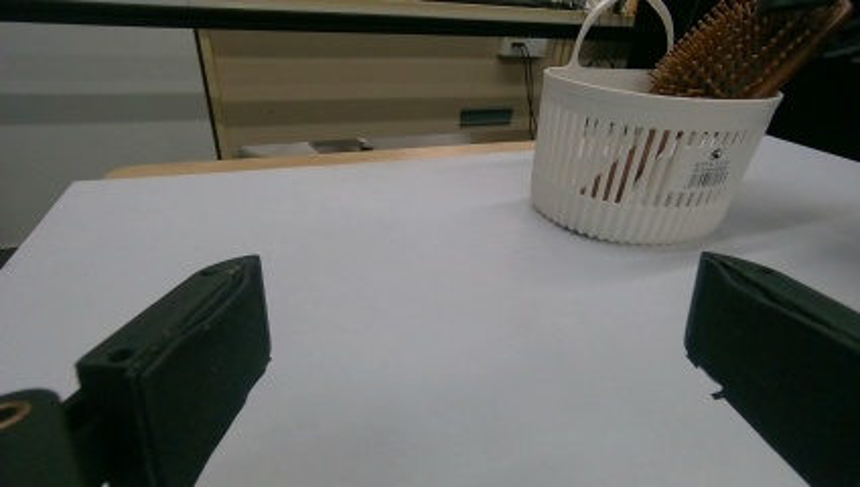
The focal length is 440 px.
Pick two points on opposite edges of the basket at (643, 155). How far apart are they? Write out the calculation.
Physical size ≈ 14.7 cm
Edge pixels: (544, 89), (731, 194)
Size in pixels = √((731 − 544)² + (194 − 89)²) = 214 px
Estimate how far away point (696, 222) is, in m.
0.30
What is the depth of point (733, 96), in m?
0.30
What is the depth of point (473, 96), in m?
1.56
